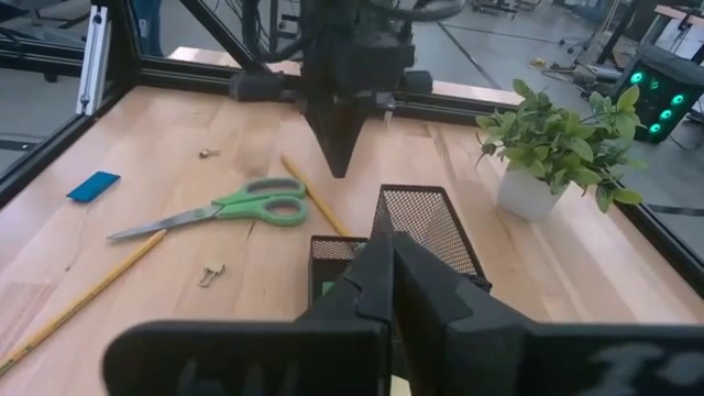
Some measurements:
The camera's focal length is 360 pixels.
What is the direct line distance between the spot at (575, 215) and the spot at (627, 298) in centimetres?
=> 12.8cm
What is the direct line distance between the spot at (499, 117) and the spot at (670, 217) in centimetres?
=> 247.5cm
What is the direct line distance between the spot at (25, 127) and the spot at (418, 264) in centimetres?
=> 238.2cm
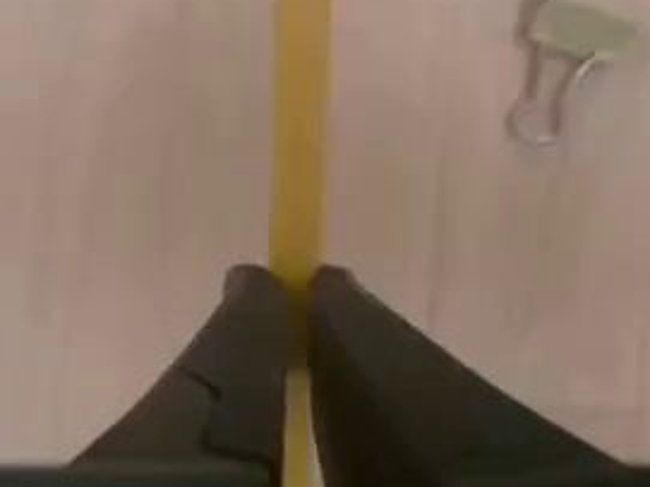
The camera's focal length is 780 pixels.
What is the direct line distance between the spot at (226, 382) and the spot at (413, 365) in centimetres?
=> 1.8cm
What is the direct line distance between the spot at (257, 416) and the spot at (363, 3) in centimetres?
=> 8.4cm
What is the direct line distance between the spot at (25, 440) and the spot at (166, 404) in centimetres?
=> 9.0cm
